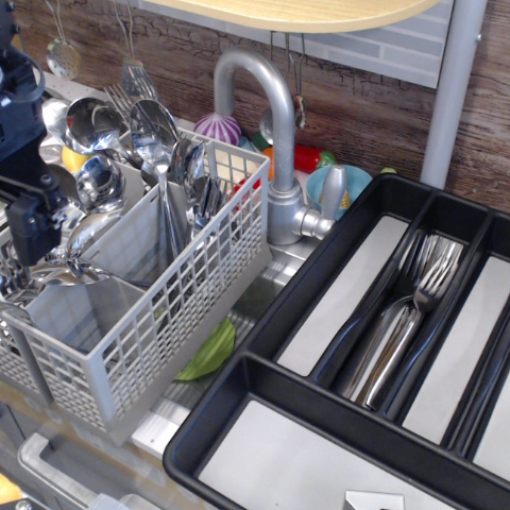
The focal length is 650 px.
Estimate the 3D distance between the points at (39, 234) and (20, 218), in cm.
3.2
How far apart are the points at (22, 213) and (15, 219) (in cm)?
0.9
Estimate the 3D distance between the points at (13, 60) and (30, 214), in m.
0.08
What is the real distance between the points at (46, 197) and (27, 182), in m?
0.01
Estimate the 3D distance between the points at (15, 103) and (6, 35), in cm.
3.5
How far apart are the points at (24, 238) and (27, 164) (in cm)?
4.1
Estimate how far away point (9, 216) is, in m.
0.35
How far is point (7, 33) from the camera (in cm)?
31.8
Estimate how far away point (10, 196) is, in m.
0.35
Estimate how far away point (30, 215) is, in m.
0.34
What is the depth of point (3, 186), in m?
0.35
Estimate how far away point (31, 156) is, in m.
0.35
